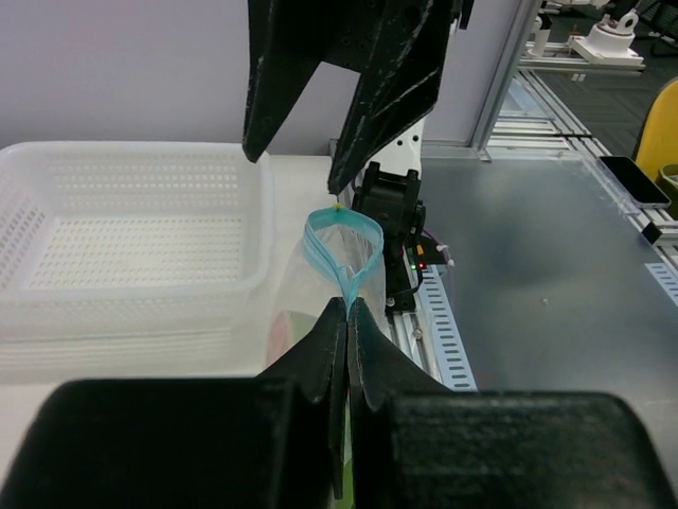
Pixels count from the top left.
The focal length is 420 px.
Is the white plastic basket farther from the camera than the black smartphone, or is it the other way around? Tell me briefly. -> The black smartphone is the farther one.
